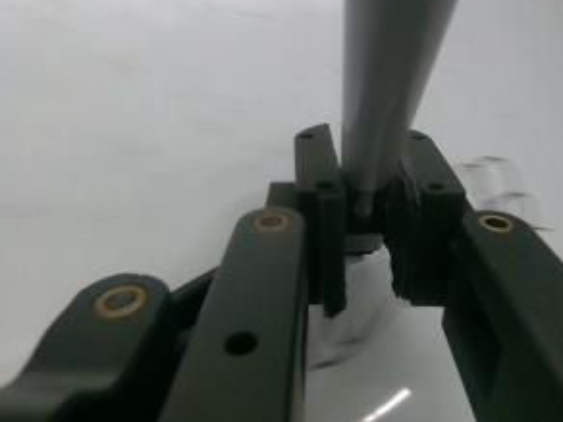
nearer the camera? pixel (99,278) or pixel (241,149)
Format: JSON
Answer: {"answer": "pixel (99,278)"}
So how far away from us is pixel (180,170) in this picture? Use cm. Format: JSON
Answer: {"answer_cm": 11.4}
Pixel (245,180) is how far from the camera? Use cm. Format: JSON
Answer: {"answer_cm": 11.7}
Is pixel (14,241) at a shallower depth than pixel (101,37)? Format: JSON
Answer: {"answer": true}
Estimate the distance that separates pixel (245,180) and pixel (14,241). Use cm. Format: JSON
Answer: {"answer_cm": 5.4}
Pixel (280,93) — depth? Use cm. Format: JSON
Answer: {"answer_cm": 13.2}
